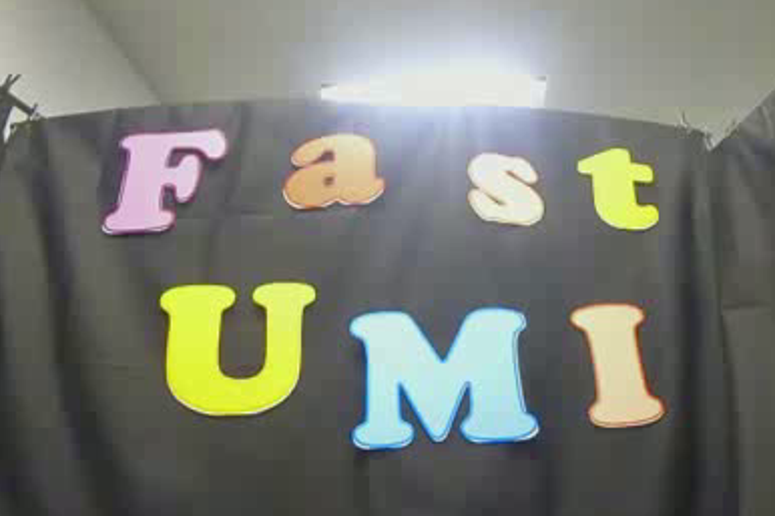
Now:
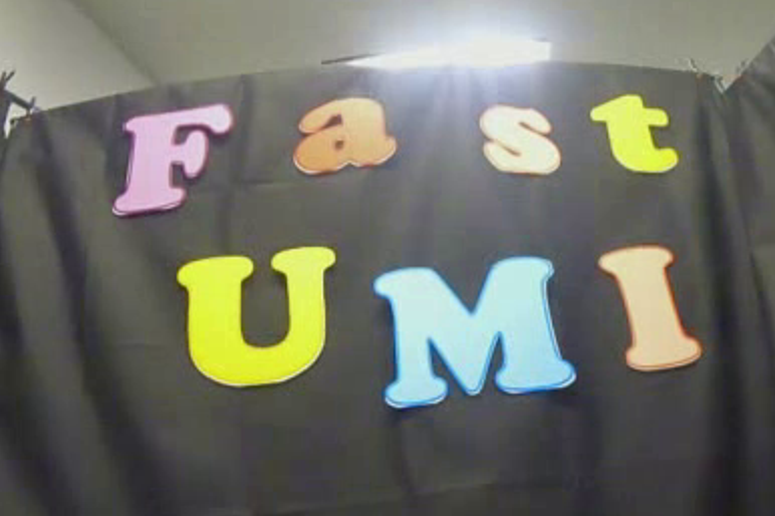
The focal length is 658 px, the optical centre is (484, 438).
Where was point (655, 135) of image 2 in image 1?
[639, 191]
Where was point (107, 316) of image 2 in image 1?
[88, 333]
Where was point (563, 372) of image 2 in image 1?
[526, 424]
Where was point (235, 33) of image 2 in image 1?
[241, 54]
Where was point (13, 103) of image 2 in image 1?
[15, 107]
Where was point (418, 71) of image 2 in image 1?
[413, 111]
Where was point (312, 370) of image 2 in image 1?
[284, 405]
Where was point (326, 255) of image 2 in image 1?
[306, 292]
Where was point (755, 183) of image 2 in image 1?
[732, 246]
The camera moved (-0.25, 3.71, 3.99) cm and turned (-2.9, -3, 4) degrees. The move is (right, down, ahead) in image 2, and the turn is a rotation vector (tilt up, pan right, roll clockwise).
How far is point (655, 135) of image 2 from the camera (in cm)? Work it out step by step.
Match in image 1: (639, 191)
Lens distortion: too large to triangulate
Depth by eye: about 142.3 cm
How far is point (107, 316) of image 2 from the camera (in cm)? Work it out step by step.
Match in image 1: (88, 333)
Lens distortion: too large to triangulate
Depth by eye: about 118.9 cm
